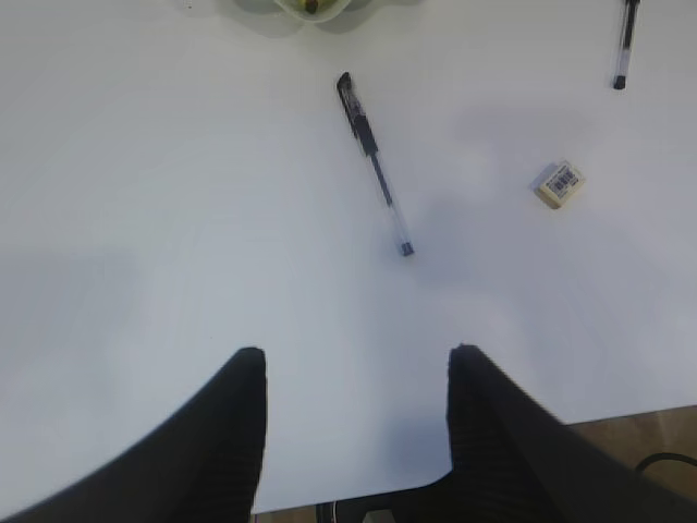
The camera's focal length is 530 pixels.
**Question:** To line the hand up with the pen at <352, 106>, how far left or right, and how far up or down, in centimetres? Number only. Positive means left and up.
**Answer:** (0.2, 2.3)

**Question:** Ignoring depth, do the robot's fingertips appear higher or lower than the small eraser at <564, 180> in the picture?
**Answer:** lower

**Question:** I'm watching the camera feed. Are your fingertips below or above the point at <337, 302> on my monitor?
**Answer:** below

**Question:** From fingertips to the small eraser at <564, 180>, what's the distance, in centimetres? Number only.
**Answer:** 34.2

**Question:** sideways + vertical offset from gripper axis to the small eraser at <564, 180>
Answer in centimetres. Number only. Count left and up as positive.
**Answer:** (-16.0, -3.0)

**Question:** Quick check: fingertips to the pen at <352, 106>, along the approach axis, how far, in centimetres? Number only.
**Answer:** 32.5

